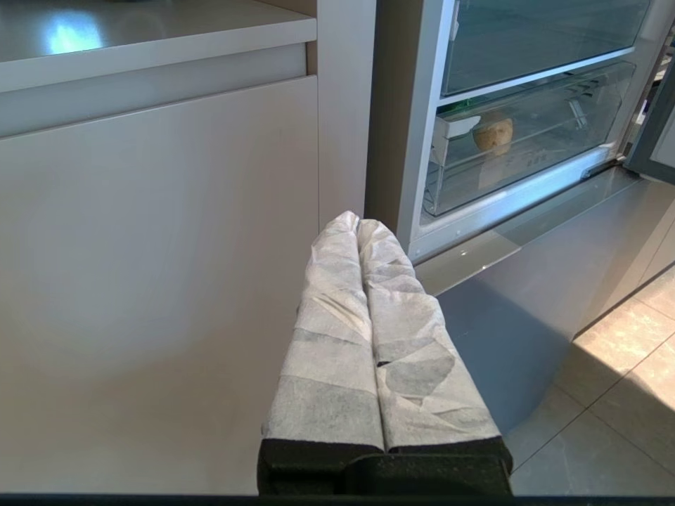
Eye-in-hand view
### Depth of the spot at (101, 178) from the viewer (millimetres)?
About 368 millimetres.

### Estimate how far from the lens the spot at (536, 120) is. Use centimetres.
About 71.7 centimetres.

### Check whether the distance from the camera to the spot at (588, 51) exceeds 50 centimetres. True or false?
True.

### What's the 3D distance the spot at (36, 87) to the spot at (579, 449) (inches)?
About 58.2 inches.

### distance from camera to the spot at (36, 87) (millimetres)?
About 317 millimetres.

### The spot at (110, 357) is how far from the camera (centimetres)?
About 46.0 centimetres.

